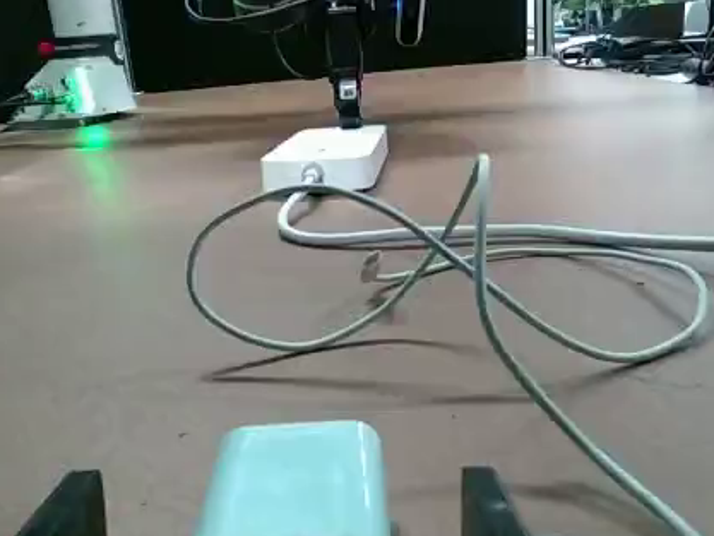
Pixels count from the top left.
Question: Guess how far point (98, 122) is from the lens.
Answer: 46 in

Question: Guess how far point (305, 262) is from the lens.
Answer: 14 in

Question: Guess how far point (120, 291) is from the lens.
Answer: 13 in

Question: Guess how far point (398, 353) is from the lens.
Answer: 10 in

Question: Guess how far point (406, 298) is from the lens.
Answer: 12 in

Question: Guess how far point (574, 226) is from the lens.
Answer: 15 in

